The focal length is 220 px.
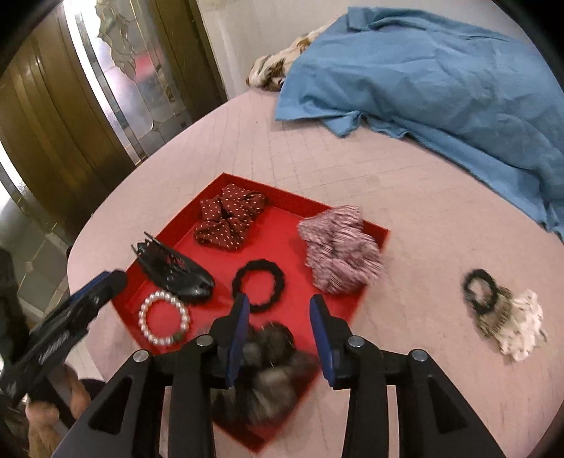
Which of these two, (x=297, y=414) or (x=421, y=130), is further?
(x=421, y=130)

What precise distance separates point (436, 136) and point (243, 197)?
15.64 inches

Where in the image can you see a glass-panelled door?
(116, 70)

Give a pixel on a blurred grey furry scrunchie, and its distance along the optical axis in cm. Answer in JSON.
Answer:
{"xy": [271, 370], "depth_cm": 13.8}

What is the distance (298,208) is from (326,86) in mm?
348

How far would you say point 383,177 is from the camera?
29.1 centimetres

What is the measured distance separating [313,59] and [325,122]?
214 mm

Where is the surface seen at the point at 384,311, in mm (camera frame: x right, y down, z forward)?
(103, 67, 184)

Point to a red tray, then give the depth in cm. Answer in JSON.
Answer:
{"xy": [282, 225], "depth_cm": 25.8}

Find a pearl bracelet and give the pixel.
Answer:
(145, 317)

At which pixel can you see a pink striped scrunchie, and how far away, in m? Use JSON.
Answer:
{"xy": [338, 249], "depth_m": 0.180}

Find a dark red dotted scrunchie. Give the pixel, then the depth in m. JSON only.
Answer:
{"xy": [229, 218], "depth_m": 0.241}

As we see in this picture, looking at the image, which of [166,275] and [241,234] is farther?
[241,234]

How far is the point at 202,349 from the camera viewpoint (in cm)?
7.0

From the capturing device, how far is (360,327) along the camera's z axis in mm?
180

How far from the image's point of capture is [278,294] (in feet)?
0.663

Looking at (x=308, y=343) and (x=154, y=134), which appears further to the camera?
(x=154, y=134)

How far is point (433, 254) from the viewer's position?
0.676ft

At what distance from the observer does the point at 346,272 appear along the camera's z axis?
165 mm

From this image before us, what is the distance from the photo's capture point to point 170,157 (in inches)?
17.73

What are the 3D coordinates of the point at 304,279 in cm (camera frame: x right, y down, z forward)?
(2.6, 3.6, 21.4)

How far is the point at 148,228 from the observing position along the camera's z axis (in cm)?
30.5

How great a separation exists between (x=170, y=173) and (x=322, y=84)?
0.392m
